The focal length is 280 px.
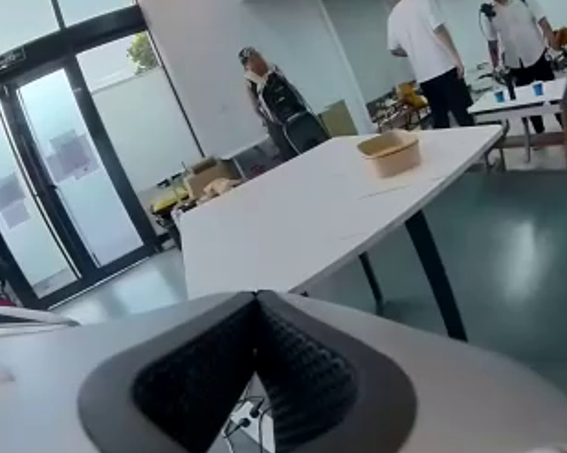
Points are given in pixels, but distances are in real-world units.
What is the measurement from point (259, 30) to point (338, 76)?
1.310 meters

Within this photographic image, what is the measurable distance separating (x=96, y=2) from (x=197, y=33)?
4.392 feet

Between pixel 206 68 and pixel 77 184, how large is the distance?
6.506ft

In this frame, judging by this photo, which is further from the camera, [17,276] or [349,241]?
[17,276]

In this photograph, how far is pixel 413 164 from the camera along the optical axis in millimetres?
540

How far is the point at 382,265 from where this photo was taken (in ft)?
5.034

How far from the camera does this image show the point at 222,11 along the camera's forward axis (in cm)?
261.9

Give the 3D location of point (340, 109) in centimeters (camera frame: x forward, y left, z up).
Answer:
(347.2, -79.1, 154.4)

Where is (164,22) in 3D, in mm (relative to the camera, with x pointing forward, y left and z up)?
(2399, 1343, 2246)

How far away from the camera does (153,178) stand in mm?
2950

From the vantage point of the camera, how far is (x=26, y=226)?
2416 mm

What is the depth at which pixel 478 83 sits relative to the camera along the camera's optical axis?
4.034 meters

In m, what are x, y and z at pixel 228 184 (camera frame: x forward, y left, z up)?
(2.392, 0.483, 0.363)

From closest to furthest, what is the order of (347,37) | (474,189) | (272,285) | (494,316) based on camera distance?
(272,285) → (494,316) → (474,189) → (347,37)

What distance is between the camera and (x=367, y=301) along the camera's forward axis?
1.336 m

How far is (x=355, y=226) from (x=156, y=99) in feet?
10.315

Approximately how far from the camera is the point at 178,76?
2.630m

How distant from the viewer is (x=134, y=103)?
2.671 meters

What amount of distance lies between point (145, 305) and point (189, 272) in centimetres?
216.6

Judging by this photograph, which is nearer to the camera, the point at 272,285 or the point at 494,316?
the point at 272,285

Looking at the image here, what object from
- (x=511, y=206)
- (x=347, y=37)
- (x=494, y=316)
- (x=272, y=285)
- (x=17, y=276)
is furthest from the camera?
(x=347, y=37)

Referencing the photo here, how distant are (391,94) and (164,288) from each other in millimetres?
4301

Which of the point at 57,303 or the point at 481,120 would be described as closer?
the point at 481,120
